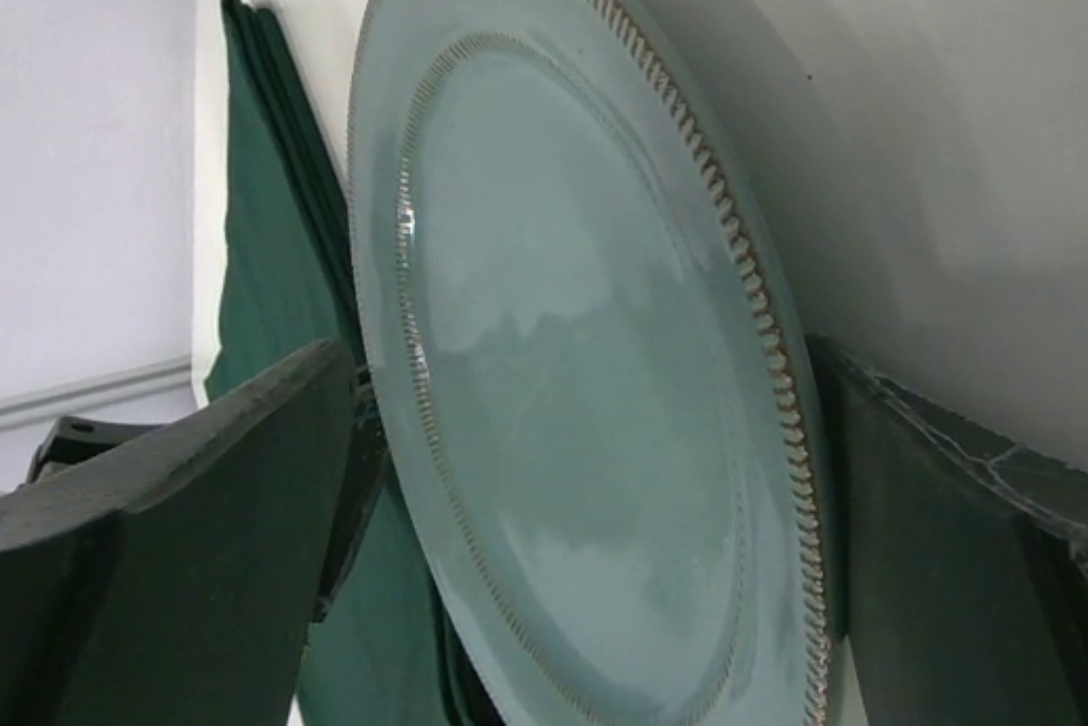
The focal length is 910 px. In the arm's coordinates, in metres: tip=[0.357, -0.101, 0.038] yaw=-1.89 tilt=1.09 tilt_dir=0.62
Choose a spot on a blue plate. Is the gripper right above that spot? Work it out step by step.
Blue plate: at (596, 390)
Where the gripper would land: (693, 320)
Gap right in the picture ≈ -0.036 m
Gap up in the picture ≈ -0.031 m
Picture right, in the arm's axes = (cos(yaw), sin(yaw)) = (cos(-1.89), sin(-1.89)) = (-0.314, -0.949)
Picture up, in the arm's axes = (-sin(yaw), cos(yaw)) = (0.949, -0.314)
Move = gap right × picture right + gap up × picture up = -0.036 × (-0.314, -0.949) + (-0.031) × (0.949, -0.314) = (-0.018, 0.044) m
New position = tip + move = (0.357, -0.101) + (-0.018, 0.044) = (0.339, -0.057) m
Distance to move = √((-0.018)² + 0.044²) = 0.048 m
Lined up (within 0.02 m)? 0.048 ≥ 0.02, so no
